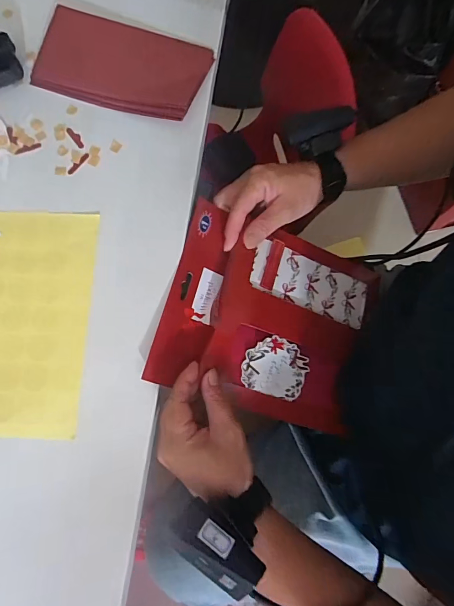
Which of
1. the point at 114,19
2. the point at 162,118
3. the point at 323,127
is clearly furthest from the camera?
the point at 323,127

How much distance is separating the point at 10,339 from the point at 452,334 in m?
0.44

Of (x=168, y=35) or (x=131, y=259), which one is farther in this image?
(x=168, y=35)

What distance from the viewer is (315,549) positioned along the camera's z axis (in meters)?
0.30

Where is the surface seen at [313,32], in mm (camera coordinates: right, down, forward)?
(121, -376, 513)

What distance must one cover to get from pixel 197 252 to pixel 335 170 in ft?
0.56

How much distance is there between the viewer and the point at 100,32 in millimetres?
412

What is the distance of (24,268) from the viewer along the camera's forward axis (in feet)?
1.16

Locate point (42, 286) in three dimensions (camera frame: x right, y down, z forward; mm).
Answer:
(-177, -15, 351)

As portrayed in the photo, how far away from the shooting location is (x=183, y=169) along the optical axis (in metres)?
0.37

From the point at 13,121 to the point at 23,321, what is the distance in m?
0.22

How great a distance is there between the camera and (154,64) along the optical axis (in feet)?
1.30

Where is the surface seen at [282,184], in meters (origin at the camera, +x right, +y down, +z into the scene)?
(0.056, -0.118, 0.363)

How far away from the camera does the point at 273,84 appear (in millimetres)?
600

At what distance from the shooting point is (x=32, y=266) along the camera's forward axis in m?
0.35

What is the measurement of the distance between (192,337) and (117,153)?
0.21 m

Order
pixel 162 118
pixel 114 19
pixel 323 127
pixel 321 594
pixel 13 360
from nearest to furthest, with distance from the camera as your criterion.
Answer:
pixel 321 594 < pixel 13 360 < pixel 162 118 < pixel 114 19 < pixel 323 127

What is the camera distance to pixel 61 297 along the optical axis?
1.143 feet

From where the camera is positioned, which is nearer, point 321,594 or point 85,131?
point 321,594

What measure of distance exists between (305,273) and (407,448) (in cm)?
19.9

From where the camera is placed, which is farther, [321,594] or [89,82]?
[89,82]

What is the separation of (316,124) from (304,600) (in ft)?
2.18

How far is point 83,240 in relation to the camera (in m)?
0.36
